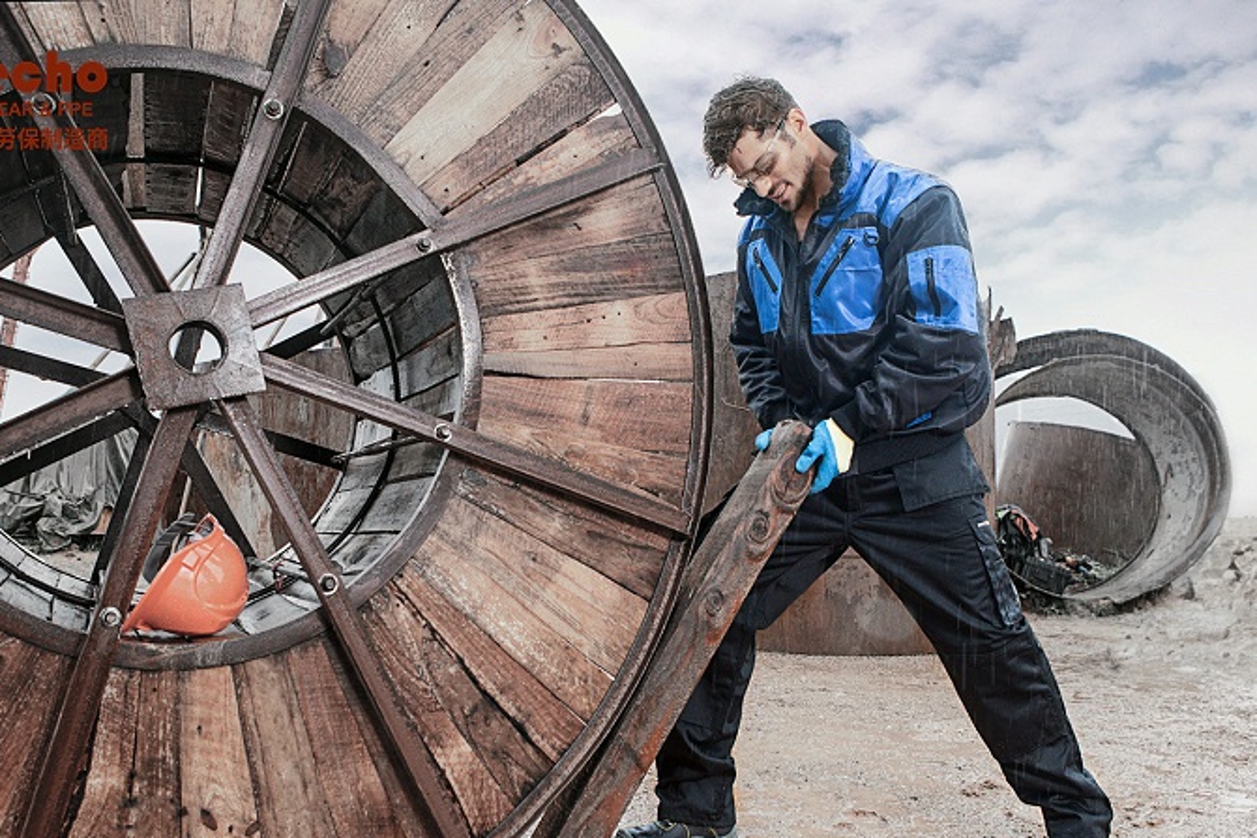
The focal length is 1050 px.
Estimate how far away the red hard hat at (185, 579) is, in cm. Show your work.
Endpoints: (211, 515), (125, 634)
True span ≈ 31.2 cm
Apparent span = sqrt((211 - 125)^2 + (634 - 515)^2) = 147 px
Distance from the camera = focal length * true span / apparent span = 1050 * 31.2 / 147 = 222.9 cm
